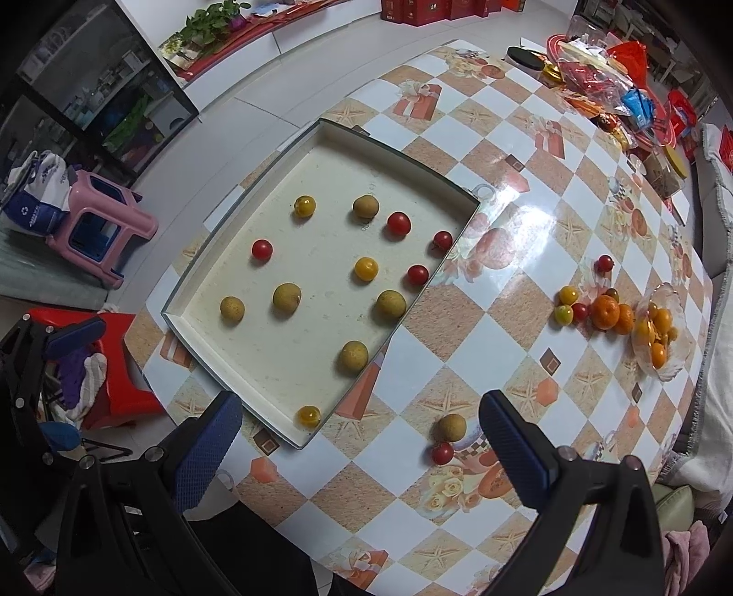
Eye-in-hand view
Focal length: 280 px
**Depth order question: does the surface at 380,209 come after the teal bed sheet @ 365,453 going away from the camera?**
I'd need a view that shows the teal bed sheet, and this one doesn't.

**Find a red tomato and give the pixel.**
442,452

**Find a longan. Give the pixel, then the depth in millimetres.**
451,427, 229 millimetres

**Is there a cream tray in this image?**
Yes

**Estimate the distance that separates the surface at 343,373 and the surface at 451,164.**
Around 267 millimetres.

